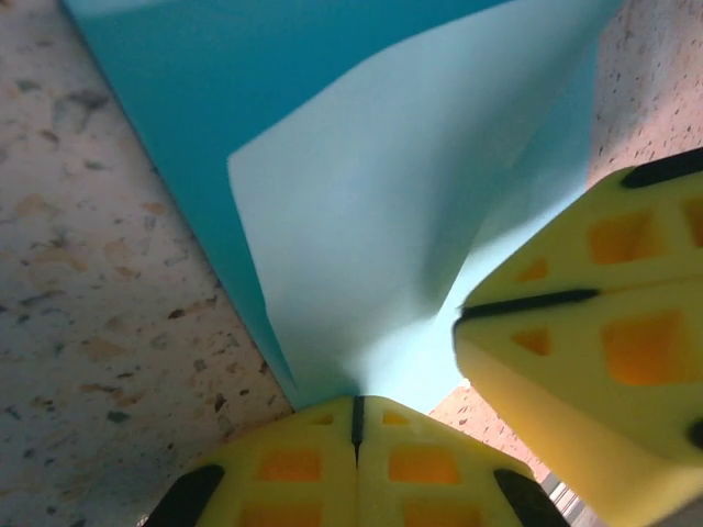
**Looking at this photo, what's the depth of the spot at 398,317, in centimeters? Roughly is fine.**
9

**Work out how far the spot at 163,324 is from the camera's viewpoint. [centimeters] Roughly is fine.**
6

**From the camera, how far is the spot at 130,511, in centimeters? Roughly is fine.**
7

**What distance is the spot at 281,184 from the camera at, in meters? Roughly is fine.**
0.06

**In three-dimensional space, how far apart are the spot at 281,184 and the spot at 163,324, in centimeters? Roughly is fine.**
3

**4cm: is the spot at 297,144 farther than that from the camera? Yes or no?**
Yes

